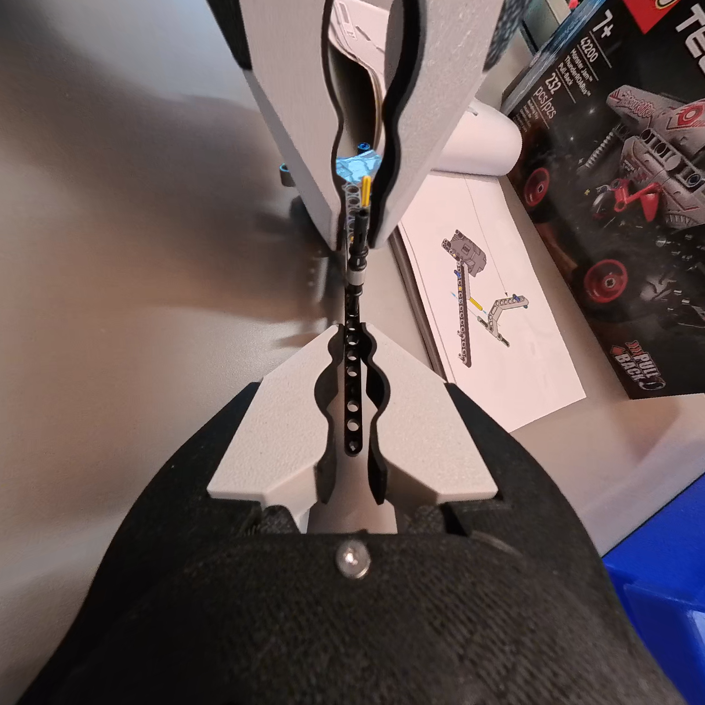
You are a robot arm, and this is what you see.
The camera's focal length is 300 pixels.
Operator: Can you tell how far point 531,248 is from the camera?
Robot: 25.5 cm
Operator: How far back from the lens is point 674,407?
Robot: 27.1 cm
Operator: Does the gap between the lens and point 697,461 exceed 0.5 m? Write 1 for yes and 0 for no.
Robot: 0
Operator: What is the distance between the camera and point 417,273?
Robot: 19.2 cm
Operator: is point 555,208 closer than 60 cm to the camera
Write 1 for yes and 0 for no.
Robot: 1
